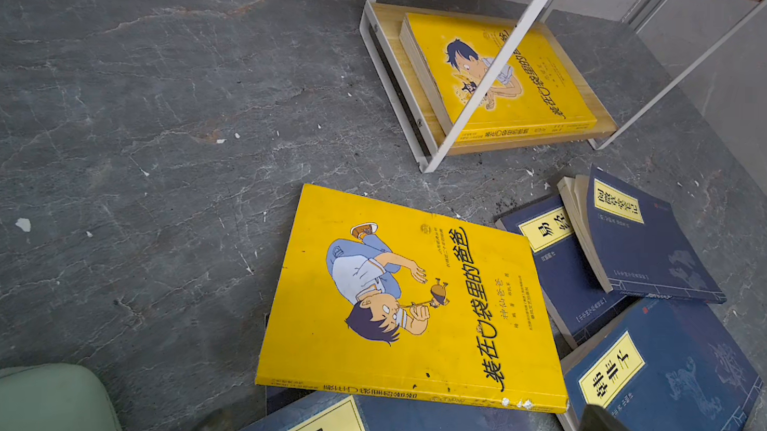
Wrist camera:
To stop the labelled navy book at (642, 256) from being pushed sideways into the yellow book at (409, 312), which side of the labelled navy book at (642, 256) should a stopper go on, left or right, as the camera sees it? left
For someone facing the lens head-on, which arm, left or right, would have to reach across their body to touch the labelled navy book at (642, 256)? right
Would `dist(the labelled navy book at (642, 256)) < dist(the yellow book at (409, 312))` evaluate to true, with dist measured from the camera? no
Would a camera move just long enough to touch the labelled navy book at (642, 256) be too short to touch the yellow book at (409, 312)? no
